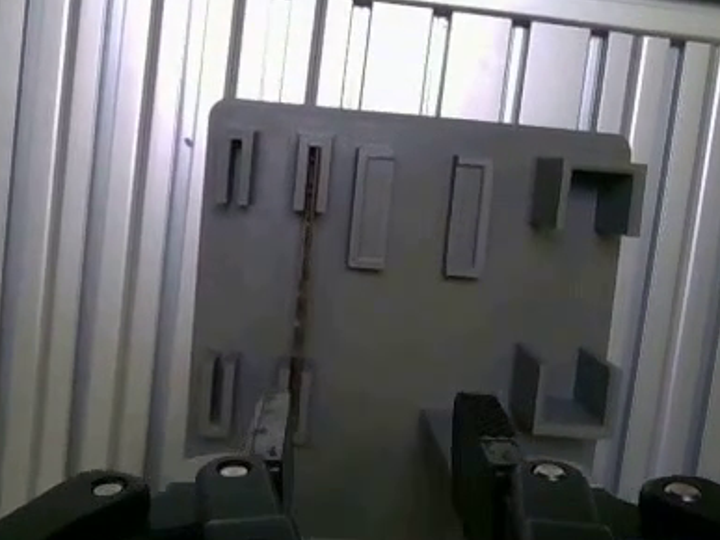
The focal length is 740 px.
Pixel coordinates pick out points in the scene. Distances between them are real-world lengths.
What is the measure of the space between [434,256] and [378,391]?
0.239 feet

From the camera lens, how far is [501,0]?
35.4 centimetres

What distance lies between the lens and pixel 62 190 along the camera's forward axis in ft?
1.155

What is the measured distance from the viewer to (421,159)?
0.353 metres

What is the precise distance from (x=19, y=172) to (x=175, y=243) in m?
0.085

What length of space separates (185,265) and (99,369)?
0.068m

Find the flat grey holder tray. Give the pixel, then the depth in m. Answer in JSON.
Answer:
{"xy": [428, 323], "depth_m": 0.367}

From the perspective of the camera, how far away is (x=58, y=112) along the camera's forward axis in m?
0.346

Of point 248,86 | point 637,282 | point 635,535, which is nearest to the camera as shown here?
point 635,535

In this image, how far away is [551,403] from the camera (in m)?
0.373

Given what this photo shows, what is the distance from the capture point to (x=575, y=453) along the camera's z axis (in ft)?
1.267

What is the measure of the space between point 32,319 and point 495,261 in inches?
9.10

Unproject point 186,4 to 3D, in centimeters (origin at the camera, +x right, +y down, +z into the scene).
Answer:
(-8.4, -12.8, 34.3)

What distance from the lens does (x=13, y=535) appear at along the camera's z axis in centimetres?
9.2

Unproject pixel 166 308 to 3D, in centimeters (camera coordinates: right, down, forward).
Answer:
(-9.7, 1.9, 36.4)

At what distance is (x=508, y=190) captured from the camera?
360 mm

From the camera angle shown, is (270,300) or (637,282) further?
(637,282)

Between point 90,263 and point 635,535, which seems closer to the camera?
point 635,535
